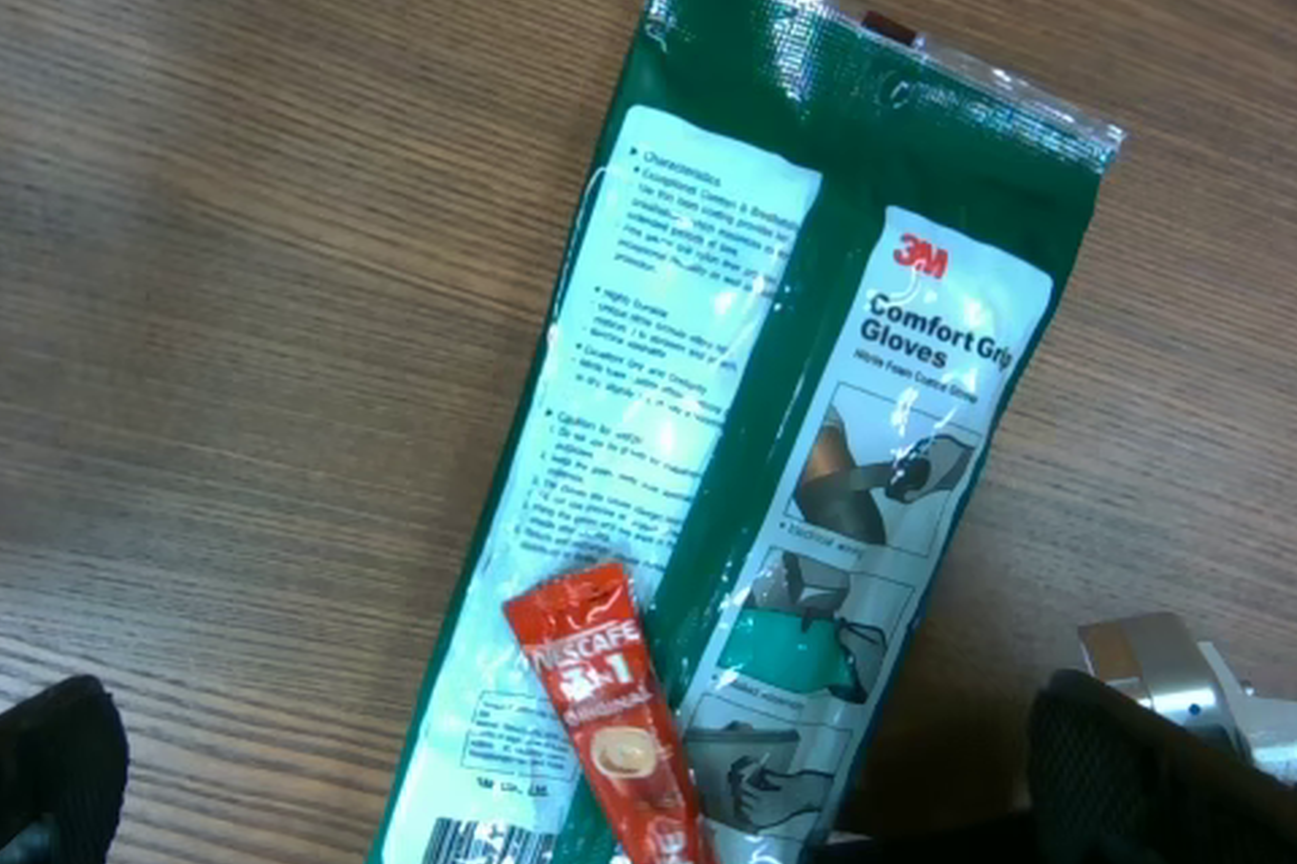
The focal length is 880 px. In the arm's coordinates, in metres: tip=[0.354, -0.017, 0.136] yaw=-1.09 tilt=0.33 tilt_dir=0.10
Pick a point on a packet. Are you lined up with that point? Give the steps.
Packet: pixel (569, 616)
Where the gripper would land: (511, 466)
Error right in the image ~ 0.015 m
Error up in the image ~ -0.040 m
Image right, in the arm's axes = (cos(yaw), sin(yaw)) = (cos(-1.09), sin(-1.09)) = (0.462, -0.887)
Image up, in the arm's axes = (-sin(yaw), cos(yaw)) = (0.887, 0.462)
Move = error right * image right + error up * image up = 0.015 * (0.462, -0.887) + (-0.040) * (0.887, 0.462) = (-0.029, -0.032) m
New position = tip + move = (0.354, -0.017) + (-0.029, -0.032) = (0.325, -0.049) m
Distance to move = sqrt((-0.029)**2 + (-0.032)**2) = 0.043 m
Lined up (within 0.02 m)? 0.043 >= 0.02, so no
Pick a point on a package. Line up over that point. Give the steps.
Package: pixel (840, 196)
Where the gripper would land: (511, 466)
Error right in the image ~ 0.083 m
Error up in the image ~ 0.069 m
Image right, in the arm's axes = (cos(yaw), sin(yaw)) = (cos(-1.09), sin(-1.09)) = (0.462, -0.887)
Image up, in the arm's axes = (-sin(yaw), cos(yaw)) = (0.887, 0.462)
Move = error right * image right + error up * image up = 0.083 * (0.462, -0.887) + 0.069 * (0.887, 0.462) = (0.100, -0.042) m
New position = tip + move = (0.354, -0.017) + (0.100, -0.042) = (0.454, -0.059) m
Distance to move = sqrt(0.100**2 + (-0.042)**2) = 0.108 m
Already lined up (within 0.02 m)? 0.108 >= 0.02, so no
